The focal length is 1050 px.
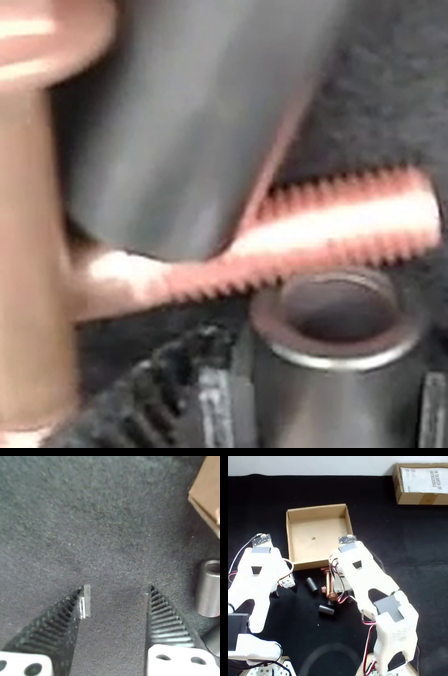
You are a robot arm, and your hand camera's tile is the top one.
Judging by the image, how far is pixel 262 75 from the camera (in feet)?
0.328

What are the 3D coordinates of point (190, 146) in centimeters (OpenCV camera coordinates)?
(-0.3, -0.8, 10.5)

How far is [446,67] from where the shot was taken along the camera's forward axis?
115mm

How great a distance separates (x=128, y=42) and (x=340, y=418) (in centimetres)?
4.8

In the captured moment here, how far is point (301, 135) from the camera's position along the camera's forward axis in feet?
0.400

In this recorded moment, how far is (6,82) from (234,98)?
21 mm

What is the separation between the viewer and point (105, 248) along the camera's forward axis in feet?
0.392

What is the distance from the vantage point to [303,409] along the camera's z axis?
0.389 ft

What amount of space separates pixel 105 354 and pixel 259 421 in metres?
0.028

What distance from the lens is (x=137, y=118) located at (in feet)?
0.347

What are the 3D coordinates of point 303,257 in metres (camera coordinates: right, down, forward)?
(0.009, 0.004, 0.123)

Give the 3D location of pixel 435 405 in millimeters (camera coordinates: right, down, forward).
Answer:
(24, 21, 120)

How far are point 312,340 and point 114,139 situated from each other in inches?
1.24

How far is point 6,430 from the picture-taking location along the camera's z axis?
12.4cm

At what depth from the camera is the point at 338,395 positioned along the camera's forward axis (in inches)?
4.57

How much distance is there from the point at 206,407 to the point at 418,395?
0.082ft

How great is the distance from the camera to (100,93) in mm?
108

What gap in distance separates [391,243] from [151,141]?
33 millimetres
